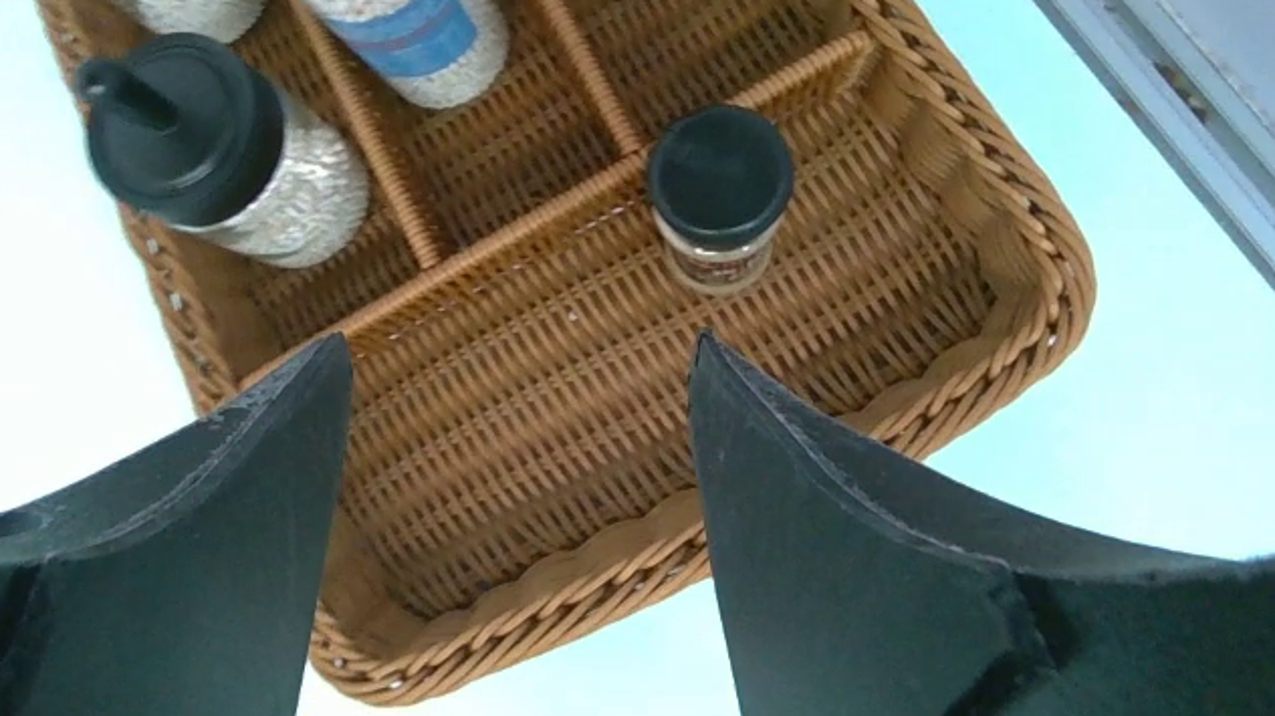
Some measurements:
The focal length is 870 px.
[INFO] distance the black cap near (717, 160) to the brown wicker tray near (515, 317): 137 mm
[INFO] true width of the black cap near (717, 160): 40 mm
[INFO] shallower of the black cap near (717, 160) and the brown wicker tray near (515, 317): the black cap
